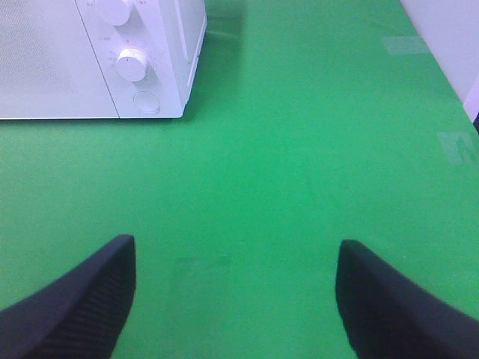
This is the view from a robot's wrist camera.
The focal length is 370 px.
Which side of the round button at (118, 14) do I put my fingers on to slide it farther from the gripper, right or left, in the camera view?
=> Right
Which of right or left would make the claim 'the white dial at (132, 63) isn't on the gripper's ___' the truth, judging by the camera view?
=> Right
If a pan meant to centre the white dial went the right way but far too far, which edge of the view would the white dial drift toward, left or right?
=> Right
